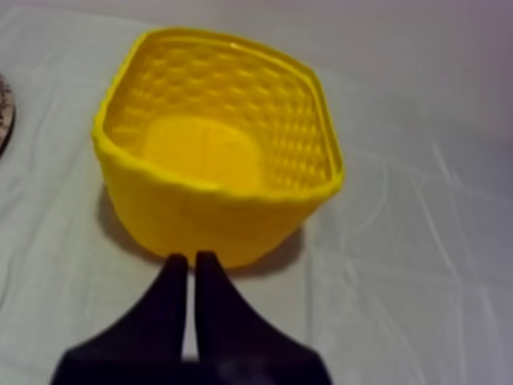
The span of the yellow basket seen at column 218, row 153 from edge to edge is 17.0 cm.
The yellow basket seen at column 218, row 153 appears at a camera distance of 41.7 cm.
